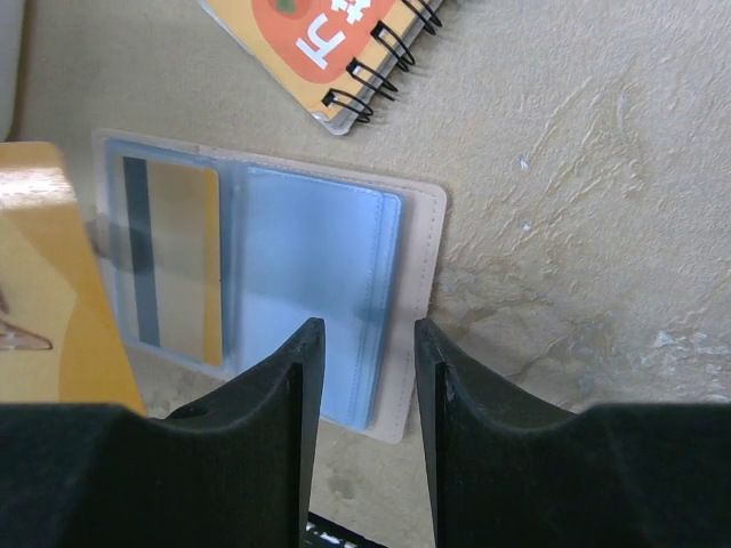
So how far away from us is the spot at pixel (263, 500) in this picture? approximately 6.9 centimetres
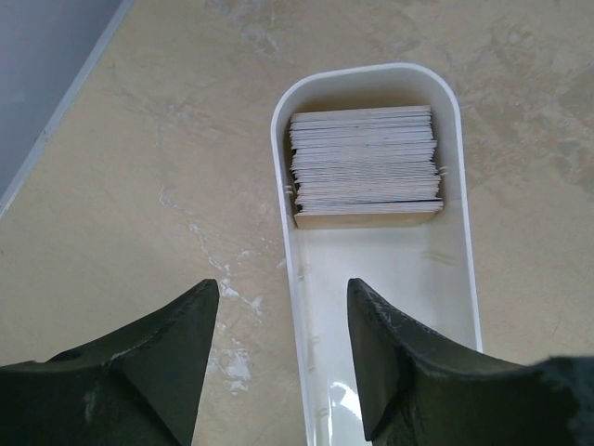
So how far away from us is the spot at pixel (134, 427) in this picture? approximately 7.1 centimetres
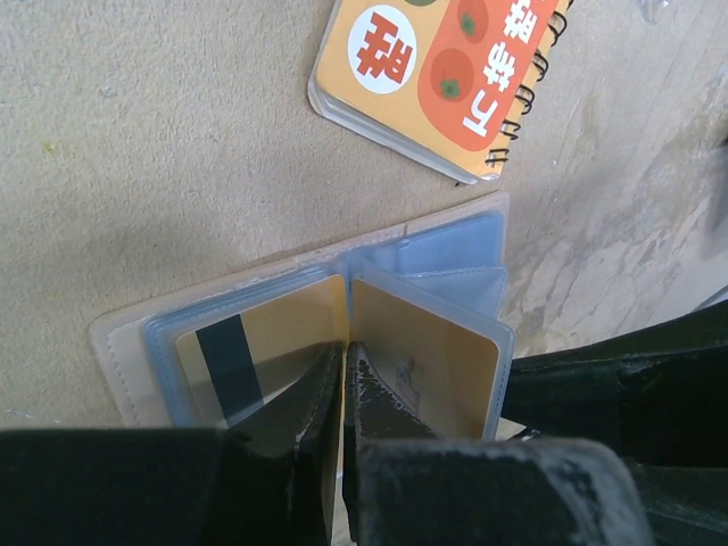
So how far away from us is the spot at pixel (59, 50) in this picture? approximately 9.0 centimetres
